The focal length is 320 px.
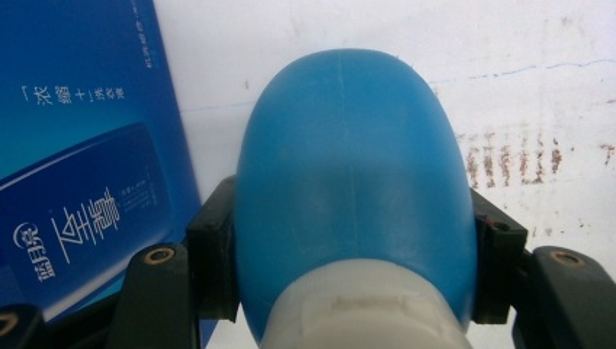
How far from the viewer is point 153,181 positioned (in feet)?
0.593

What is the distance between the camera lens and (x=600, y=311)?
54mm

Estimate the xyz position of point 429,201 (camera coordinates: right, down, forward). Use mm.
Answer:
(28, 6, 72)

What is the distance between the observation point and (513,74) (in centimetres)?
20.2

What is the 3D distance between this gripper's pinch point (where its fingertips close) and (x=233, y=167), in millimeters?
137

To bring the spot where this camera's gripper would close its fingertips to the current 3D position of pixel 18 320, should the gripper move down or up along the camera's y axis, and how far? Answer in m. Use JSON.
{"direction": "down", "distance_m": 0.018}

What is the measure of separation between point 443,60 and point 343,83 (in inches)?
5.95

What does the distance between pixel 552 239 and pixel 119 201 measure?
0.937 feet

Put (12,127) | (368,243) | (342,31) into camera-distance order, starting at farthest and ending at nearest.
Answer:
(342,31) > (12,127) > (368,243)

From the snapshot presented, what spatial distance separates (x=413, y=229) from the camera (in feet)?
0.229

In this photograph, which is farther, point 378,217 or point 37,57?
point 37,57

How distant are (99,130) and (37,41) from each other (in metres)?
0.040

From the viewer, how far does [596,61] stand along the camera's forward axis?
0.198m

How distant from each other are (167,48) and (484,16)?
0.669 ft

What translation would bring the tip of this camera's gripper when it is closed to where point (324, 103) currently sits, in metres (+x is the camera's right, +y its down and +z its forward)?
(-0.005, -0.025, -0.034)

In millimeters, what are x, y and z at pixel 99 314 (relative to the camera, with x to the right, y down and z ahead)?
(-44, 29, 65)

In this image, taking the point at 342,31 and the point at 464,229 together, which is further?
the point at 342,31

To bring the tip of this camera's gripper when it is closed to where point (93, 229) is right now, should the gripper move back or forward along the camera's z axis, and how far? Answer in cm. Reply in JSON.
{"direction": "forward", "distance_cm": 2.0}

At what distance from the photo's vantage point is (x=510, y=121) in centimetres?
21.1

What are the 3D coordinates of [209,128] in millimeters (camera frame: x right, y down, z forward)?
(-70, -33, 224)

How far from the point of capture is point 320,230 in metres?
0.069

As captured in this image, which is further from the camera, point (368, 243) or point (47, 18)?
point (47, 18)

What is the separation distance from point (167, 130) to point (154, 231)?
2.62 inches

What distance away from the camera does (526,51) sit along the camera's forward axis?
19.8 centimetres

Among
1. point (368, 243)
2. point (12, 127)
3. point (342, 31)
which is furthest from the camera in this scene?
point (342, 31)

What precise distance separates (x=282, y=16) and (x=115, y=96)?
0.359 ft

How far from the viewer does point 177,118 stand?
21.8 centimetres
